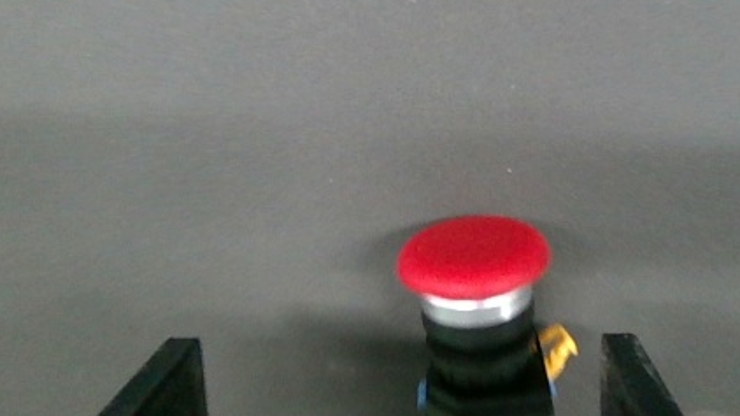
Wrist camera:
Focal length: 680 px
lateral/vertical alignment correction for the red button at (476, 348)
A rough figure will do.
18 mm right, then 5 mm up
How far must you still advance to be level with the red button at (476, 348)? A rough figure will do.
approx. 7 mm
